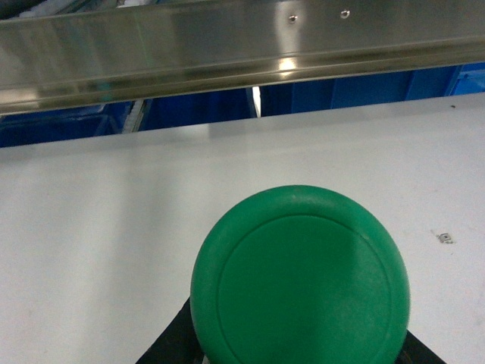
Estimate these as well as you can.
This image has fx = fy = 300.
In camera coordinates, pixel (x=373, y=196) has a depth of 364 mm.
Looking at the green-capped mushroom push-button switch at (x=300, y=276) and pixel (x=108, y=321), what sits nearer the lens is the green-capped mushroom push-button switch at (x=300, y=276).
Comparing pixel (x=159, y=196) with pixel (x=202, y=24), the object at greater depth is pixel (x=159, y=196).
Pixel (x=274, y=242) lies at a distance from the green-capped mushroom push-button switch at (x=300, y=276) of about 9 mm.
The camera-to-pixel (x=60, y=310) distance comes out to 301 mm.
